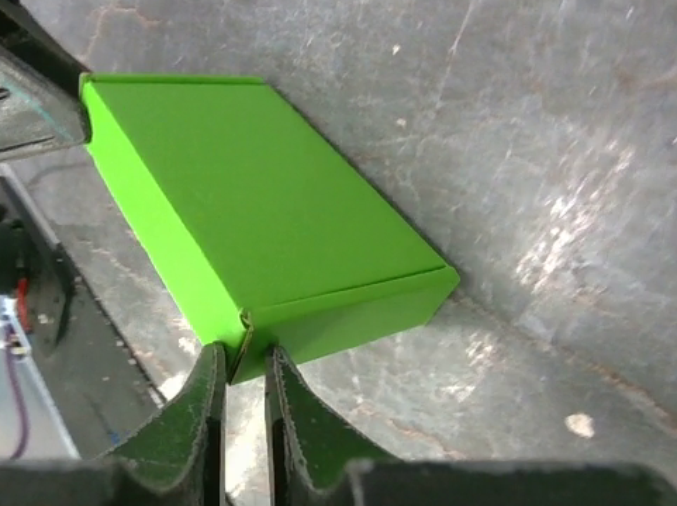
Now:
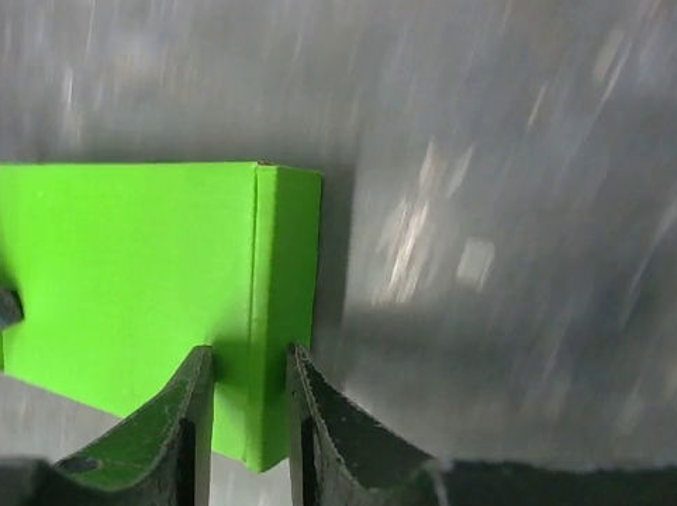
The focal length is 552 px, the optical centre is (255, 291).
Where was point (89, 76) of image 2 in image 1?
out of view
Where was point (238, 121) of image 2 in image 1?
out of view
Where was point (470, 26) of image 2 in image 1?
out of view
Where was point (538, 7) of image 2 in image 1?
out of view
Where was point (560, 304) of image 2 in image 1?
out of view
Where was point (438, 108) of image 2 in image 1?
out of view
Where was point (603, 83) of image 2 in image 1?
out of view
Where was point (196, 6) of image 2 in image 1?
out of view
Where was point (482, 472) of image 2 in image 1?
on the gripper
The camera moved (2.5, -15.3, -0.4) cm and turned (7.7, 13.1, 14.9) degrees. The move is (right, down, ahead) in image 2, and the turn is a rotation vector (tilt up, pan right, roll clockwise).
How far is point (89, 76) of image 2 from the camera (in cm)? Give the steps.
In image 1: out of view, so can't triangulate
Depth: about 20.0 cm
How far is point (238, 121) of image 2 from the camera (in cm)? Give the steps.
In image 1: out of view, so can't triangulate
Depth: about 16.6 cm
